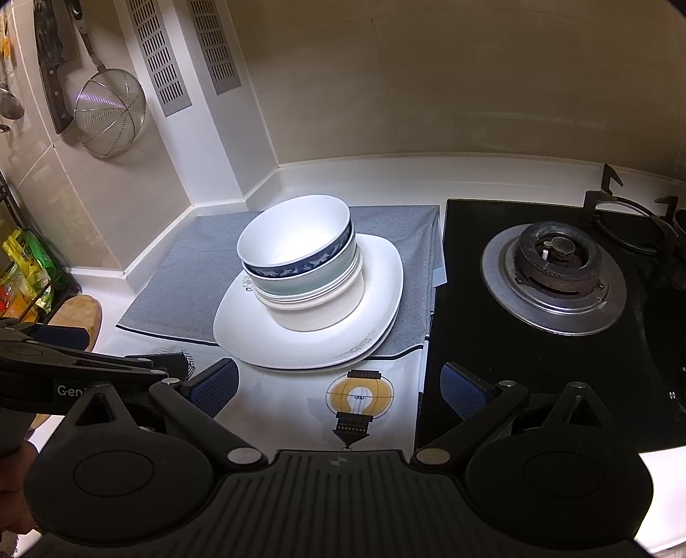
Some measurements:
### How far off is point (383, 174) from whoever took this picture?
59.2 cm

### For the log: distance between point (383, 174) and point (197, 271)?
38.7 cm

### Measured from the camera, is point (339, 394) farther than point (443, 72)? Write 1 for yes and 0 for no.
0

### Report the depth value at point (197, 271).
51.0 cm

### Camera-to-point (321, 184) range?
64.7 cm

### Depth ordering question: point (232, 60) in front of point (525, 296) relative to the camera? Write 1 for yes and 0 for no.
0

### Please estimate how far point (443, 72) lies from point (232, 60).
39.0 cm

